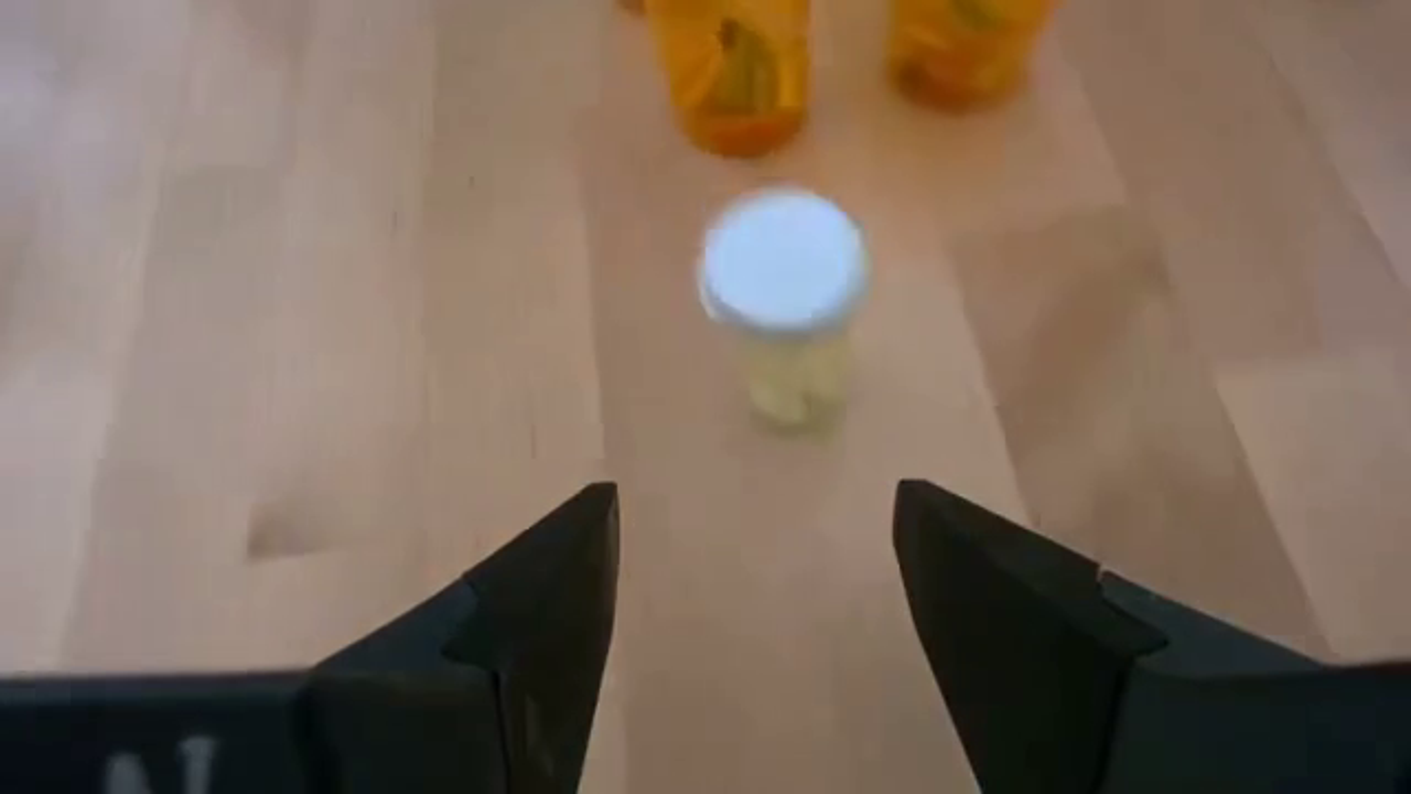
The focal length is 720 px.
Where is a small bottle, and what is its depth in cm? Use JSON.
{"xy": [781, 274], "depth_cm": 11.4}
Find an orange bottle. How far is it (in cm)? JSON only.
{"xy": [733, 43], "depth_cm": 16.5}
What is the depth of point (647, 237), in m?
0.193
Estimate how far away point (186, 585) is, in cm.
17.5
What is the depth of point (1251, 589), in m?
0.140
